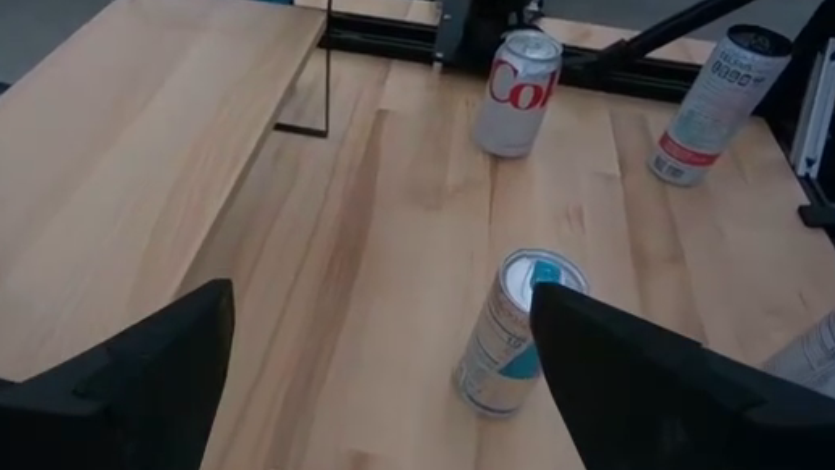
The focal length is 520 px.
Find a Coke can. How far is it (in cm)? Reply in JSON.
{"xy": [527, 62], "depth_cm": 49.1}
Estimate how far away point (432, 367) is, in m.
0.406
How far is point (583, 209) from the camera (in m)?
0.529
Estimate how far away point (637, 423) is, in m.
0.075
